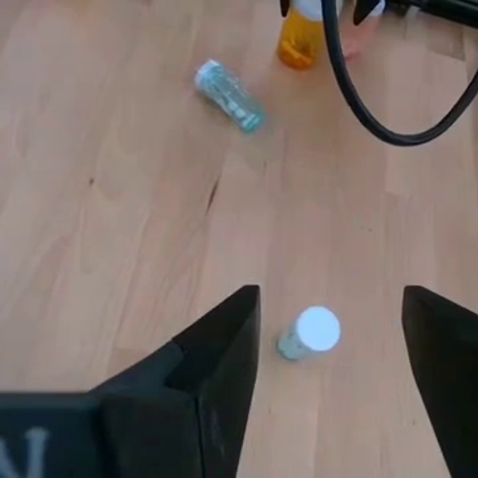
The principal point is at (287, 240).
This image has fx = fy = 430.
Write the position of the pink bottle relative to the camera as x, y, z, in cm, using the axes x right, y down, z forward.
(6.6, -19.4, 40.9)
